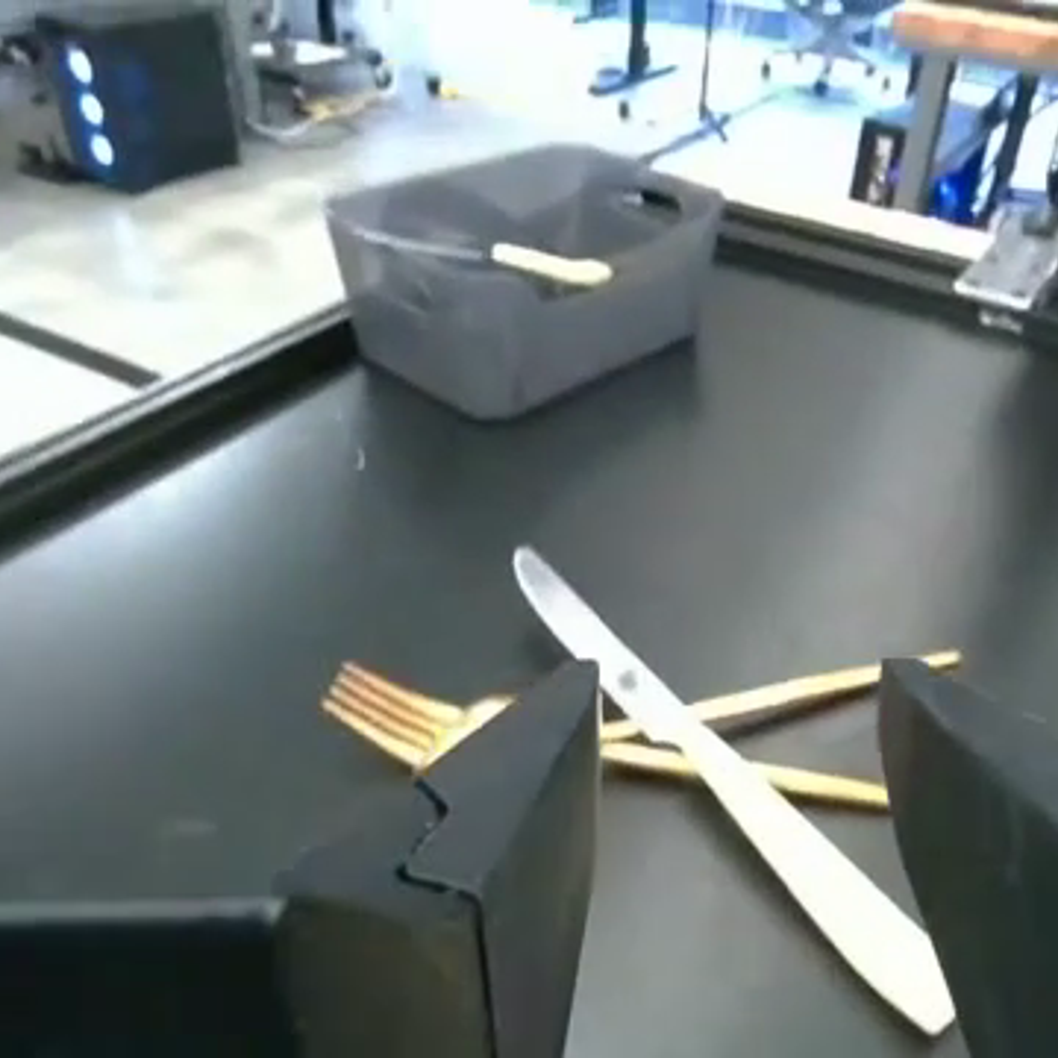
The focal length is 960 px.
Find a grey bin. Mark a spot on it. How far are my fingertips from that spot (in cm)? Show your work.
Where the fingertips would meet: at (744, 704), depth ~ 11.0 cm
Grey bin: at (515, 280), depth ~ 44.4 cm
Forward = object depth - fingertip depth = 44.4 - 11.0 = 33.4 cm
Right of the fingertips ~ -7.6 cm
Down from the fingertips ~ -13.9 cm
Distance = sqrt(forward**2 + right**2 + down**2) = sqrt(33.4**2 + (-7.6)**2 + (-13.9)**2) = 37.0 cm
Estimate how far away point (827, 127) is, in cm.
400.2
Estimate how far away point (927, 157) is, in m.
1.885
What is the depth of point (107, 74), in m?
2.805
